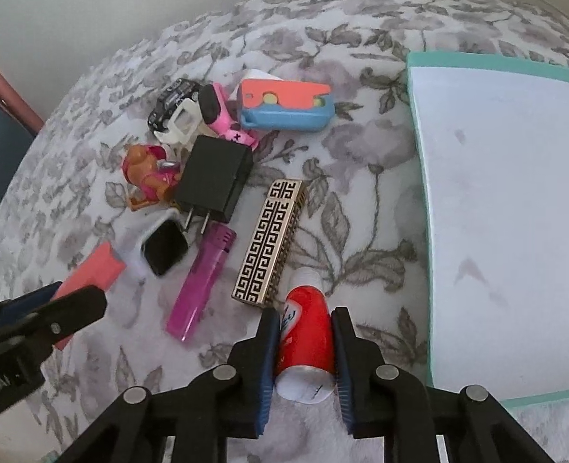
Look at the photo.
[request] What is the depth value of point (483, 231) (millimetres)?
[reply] 142 mm
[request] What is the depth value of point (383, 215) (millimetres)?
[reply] 171 mm
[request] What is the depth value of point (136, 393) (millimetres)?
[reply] 66 mm
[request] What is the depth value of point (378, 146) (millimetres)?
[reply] 192 mm
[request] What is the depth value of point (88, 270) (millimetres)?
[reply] 135 mm
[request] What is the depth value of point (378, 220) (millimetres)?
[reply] 171 mm
